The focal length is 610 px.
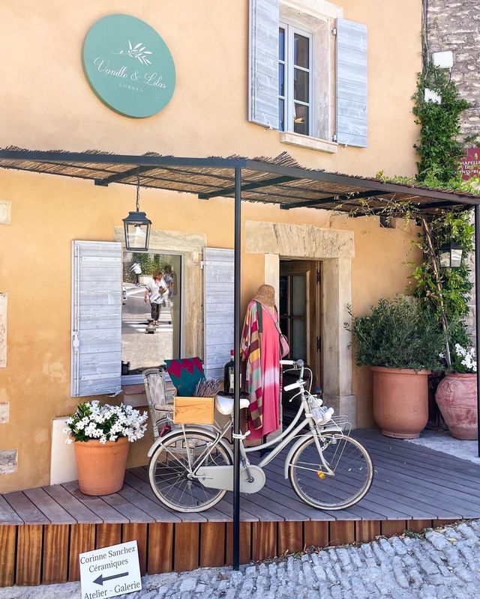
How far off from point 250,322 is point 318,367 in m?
1.68

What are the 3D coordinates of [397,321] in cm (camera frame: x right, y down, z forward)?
(171, 24, 658)

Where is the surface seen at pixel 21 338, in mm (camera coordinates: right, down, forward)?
(-1711, 308, 4766)

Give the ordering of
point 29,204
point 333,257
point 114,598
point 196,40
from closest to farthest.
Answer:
point 114,598
point 29,204
point 196,40
point 333,257

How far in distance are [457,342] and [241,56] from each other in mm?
4007

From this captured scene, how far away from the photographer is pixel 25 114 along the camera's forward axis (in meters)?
4.70

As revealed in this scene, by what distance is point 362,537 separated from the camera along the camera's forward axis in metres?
4.28

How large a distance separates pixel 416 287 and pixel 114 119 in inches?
167

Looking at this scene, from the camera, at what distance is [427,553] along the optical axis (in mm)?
4039

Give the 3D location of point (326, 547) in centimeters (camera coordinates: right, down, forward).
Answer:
(60, 173, 424)

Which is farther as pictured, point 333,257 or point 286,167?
point 333,257

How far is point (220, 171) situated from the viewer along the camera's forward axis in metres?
4.62

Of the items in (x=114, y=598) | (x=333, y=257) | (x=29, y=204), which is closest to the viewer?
(x=114, y=598)

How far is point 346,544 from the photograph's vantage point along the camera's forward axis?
426 centimetres

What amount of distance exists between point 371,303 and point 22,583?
474cm

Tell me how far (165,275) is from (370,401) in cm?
298

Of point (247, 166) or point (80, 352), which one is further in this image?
point (80, 352)

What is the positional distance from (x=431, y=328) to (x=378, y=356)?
2.31 ft

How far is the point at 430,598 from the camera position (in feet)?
11.9

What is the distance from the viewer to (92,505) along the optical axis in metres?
4.43

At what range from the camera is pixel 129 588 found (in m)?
3.91

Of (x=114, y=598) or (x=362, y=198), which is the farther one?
(x=362, y=198)

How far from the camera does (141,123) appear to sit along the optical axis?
5297 millimetres
